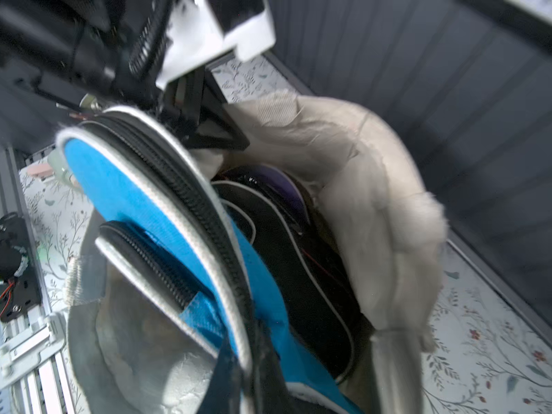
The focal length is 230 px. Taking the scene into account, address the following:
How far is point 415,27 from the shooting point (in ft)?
1.244

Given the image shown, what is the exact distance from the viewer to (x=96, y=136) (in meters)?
0.078

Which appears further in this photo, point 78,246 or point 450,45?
point 78,246

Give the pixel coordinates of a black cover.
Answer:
(305, 258)

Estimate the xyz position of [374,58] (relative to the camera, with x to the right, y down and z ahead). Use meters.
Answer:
(0.184, -0.263, 0.459)

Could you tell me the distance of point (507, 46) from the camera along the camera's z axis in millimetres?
312

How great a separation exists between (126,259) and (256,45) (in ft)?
0.457

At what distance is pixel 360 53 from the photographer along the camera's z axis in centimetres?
47.8

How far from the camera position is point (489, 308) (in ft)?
1.459

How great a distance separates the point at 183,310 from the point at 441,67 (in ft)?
1.535

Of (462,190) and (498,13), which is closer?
(498,13)

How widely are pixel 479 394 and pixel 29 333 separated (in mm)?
752

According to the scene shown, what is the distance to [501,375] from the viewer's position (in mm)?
408

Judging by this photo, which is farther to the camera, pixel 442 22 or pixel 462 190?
pixel 462 190

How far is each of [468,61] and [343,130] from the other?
10.63 inches

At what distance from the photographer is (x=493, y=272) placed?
1.540 feet

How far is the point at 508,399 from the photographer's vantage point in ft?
1.303

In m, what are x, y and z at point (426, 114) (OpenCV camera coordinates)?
(0.258, -0.150, 0.432)
